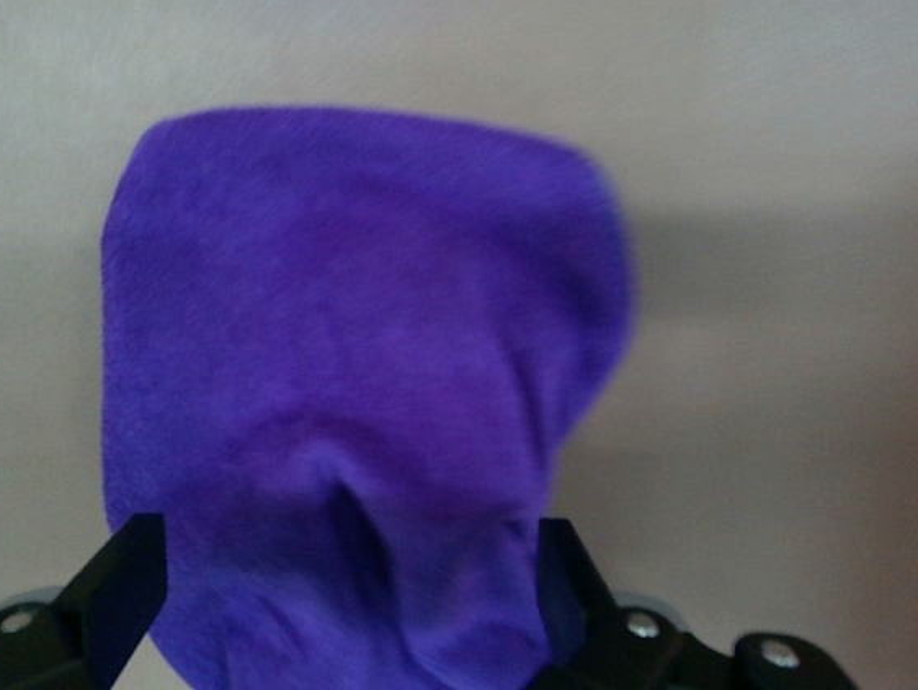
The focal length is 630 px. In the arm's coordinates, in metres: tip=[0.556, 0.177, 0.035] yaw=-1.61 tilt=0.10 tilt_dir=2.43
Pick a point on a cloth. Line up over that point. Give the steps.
Cloth: at (363, 332)
Going straight down, the gripper lands at: (358, 527)
Gap right in the image ≈ 0.000 m
Gap up in the image ≈ 0.048 m
Image right, in the arm's axes = (cos(yaw), sin(yaw)) = (cos(-1.61), sin(-1.61)) = (-0.039, -0.999)
Image up, in the arm's axes = (-sin(yaw), cos(yaw)) = (0.999, -0.039)
Move = gap right × image right + gap up × image up = 0.000 × (-0.039, -0.999) + 0.048 × (0.999, -0.039) = (0.048, -0.002) m
New position = tip + move = (0.556, 0.177) + (0.048, -0.002) = (0.604, 0.175) m
Length of the move = √(0.048² + (-0.002)²) = 0.048 m
Already lined up (within 0.02 m)? 0.048 ≥ 0.02, so no
